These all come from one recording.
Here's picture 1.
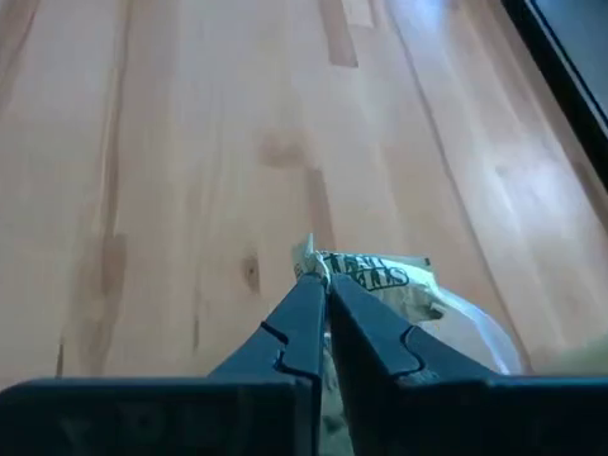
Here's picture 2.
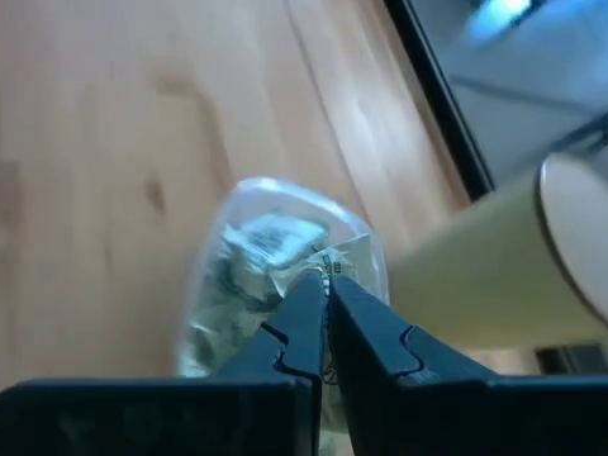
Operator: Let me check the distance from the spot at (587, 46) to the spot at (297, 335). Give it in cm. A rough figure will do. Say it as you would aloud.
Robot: Four hundred fifty-seven centimetres.
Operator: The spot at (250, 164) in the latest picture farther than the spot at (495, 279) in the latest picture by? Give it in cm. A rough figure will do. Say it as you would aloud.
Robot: Five centimetres.
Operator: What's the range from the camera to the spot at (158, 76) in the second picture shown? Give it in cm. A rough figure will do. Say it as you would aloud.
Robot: Twenty-five centimetres.
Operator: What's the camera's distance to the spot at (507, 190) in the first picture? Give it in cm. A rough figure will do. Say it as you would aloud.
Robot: Twenty-nine centimetres.
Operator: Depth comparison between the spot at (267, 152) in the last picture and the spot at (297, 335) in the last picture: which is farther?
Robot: The spot at (267, 152) in the last picture.
